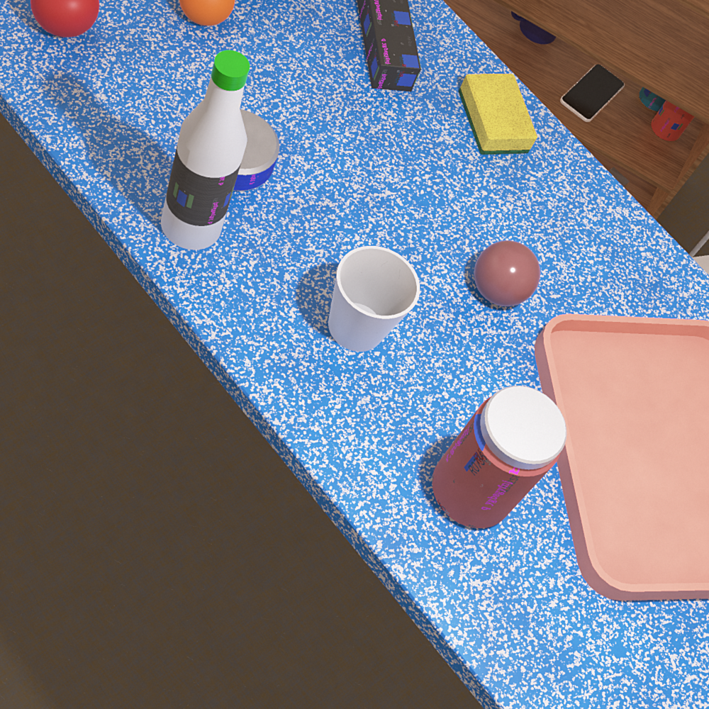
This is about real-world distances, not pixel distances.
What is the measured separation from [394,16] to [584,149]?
0.263 m

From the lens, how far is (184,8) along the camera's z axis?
52.64 inches

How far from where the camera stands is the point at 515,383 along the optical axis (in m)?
1.235

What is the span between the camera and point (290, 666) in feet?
6.597

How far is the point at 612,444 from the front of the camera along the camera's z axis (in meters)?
1.224

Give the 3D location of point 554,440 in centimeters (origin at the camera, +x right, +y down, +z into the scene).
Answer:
(16.8, 7.2, 104.2)

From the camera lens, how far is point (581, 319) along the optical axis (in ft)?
4.152

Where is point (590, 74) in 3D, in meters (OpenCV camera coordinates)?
(0.490, -0.580, 2.578)

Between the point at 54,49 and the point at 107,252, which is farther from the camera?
the point at 107,252

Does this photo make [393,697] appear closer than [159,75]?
No

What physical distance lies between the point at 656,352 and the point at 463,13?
4.816ft

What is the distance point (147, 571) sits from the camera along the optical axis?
6.653 ft

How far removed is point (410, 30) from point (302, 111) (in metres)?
0.164

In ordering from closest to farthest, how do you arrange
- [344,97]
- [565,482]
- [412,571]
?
[412,571]
[565,482]
[344,97]

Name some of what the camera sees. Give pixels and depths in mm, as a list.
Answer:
- bottle (208,158): 1097 mm
- jar (499,456): 1033 mm

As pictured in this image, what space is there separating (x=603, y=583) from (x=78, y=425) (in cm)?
122.1

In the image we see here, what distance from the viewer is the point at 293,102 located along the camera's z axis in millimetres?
1344

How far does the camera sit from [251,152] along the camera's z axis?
49.18 inches
